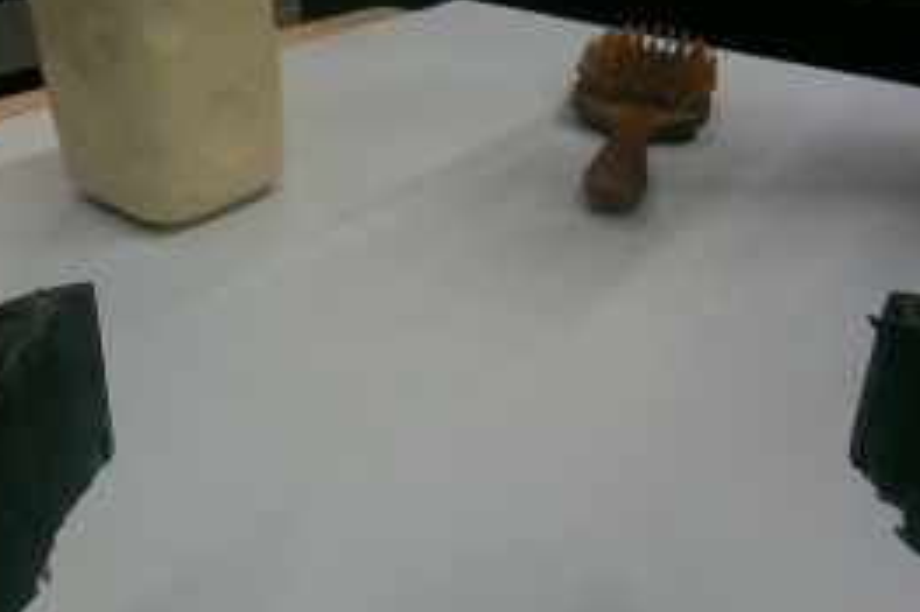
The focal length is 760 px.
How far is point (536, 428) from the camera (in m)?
0.237
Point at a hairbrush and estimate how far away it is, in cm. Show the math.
Pixel: (648, 68)
Endpoints: (582, 118), (704, 118)
Apparent size = 704 − 582 = 122 px
Physical size ≈ 7.0 cm
Distance from the camera = focal length × physical size ÷ apparent size = 760 × 7.0 ÷ 122 = 43.6 cm
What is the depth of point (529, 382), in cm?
25.5
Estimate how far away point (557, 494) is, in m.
0.214
